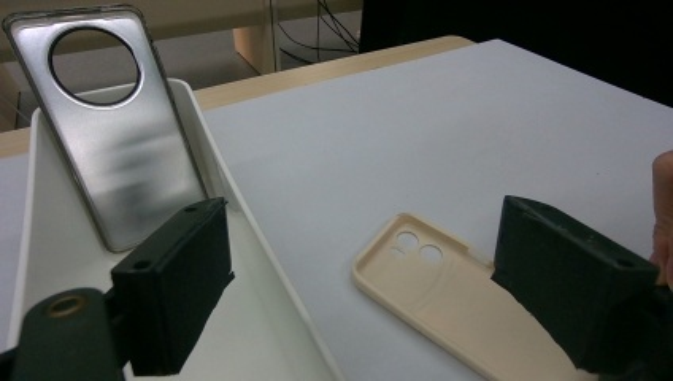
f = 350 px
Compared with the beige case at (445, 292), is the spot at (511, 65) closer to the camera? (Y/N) N
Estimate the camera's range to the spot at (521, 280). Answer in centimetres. 8.7 cm
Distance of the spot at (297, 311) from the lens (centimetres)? 13.4 cm
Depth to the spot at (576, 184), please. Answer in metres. 0.341 m
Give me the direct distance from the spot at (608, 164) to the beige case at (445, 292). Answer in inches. 10.4 in
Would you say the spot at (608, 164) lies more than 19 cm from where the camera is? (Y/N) Y
